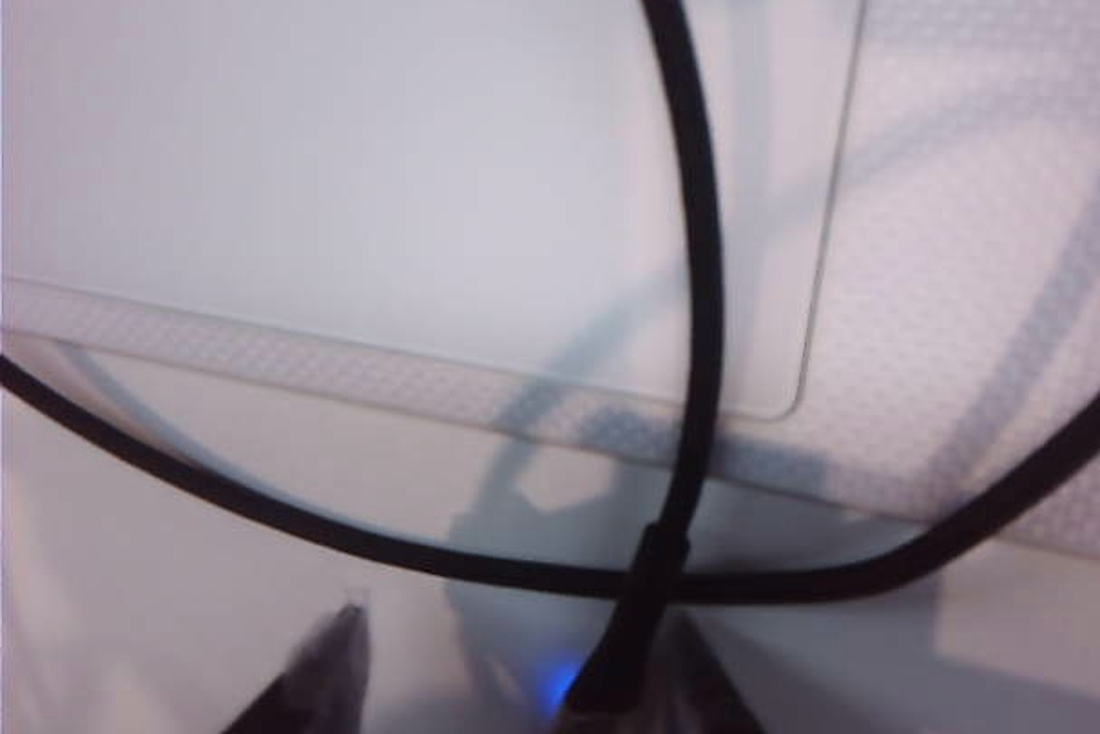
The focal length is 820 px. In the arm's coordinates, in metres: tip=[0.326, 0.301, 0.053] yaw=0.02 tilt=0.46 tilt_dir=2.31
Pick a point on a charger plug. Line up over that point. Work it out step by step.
Charger plug: pixel (626, 653)
Spot straight below the gripper: (550, 567)
Gap right in the image: about 0.013 m
Gap up in the image: about -0.003 m
Image right, in the arm's axes = (cos(yaw), sin(yaw)) = (cos(0.02), sin(0.02)) = (1.000, 0.020)
Image up, in the arm's axes = (-sin(yaw), cos(yaw)) = (-0.020, 1.000)
Move = gap right * image right + gap up * image up = 0.013 * (1.000, 0.020) + (-0.003) * (-0.020, 1.000) = (0.013, -0.003) m
New position = tip + move = (0.326, 0.301) + (0.013, -0.003) = (0.339, 0.298) m
Length of the move = sqrt(0.013^2 + (-0.003)^2) = 0.013 m
Lined up to begin with (within 0.02 m)? 0.013 < 0.02, so yes
